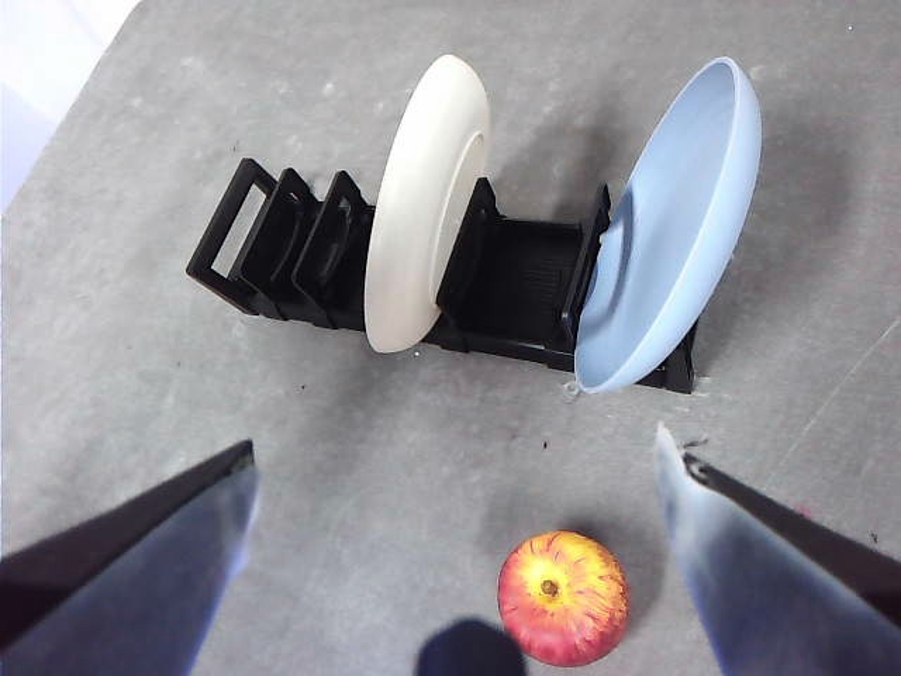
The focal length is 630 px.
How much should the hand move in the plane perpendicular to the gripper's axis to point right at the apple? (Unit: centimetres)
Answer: Slide 5.5 cm right and 18.1 cm down.
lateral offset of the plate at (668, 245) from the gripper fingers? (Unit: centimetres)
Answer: That's 13.1 cm right.
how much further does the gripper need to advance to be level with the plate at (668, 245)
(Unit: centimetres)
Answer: Around 27.9 cm to go.
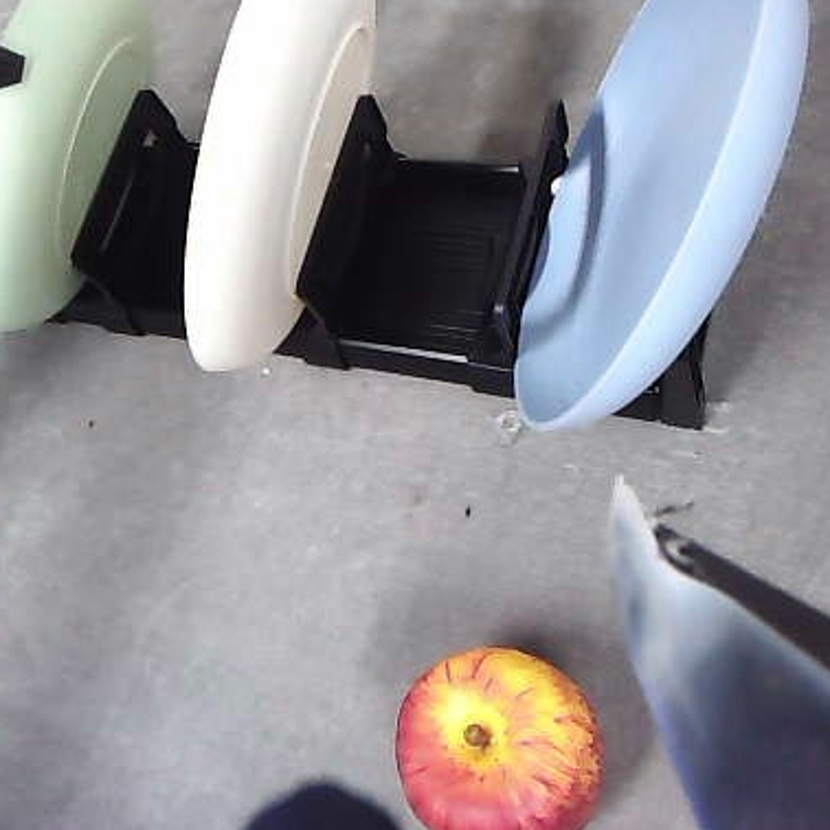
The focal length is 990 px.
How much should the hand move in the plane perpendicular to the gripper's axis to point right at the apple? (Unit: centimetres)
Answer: Slide 6.7 cm right and 17.9 cm down.
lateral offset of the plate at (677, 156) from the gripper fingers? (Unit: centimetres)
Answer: That's 14.6 cm right.
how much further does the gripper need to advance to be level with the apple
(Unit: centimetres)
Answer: Around 15.9 cm to go.
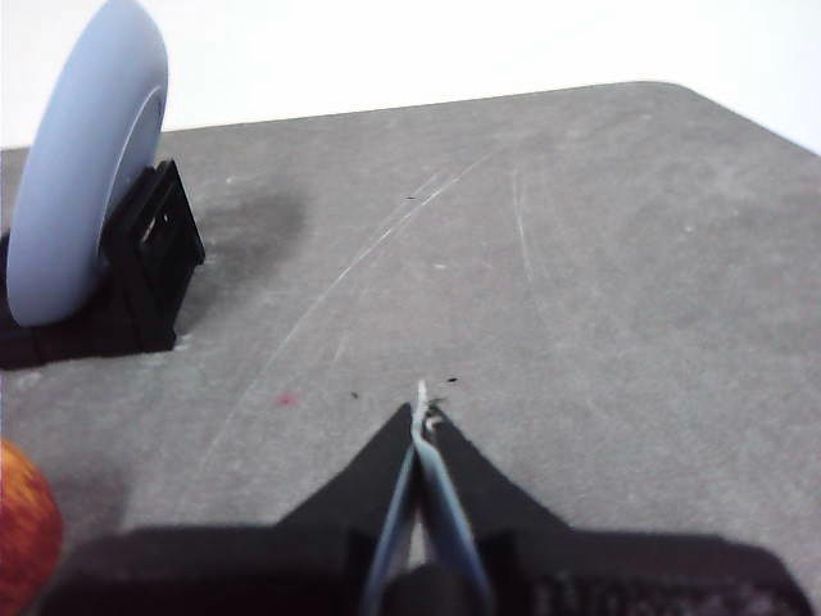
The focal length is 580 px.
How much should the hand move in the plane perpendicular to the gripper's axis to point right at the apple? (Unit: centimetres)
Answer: Slide 14.3 cm left and 7.5 cm down.
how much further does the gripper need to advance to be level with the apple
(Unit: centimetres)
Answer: Around 5.5 cm to go.
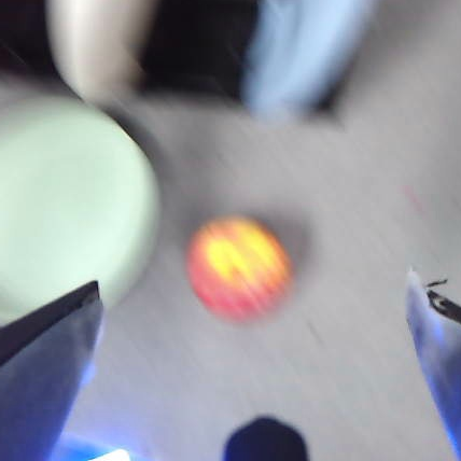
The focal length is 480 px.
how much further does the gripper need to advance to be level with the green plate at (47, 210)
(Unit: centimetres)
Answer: Around 30.3 cm to go.
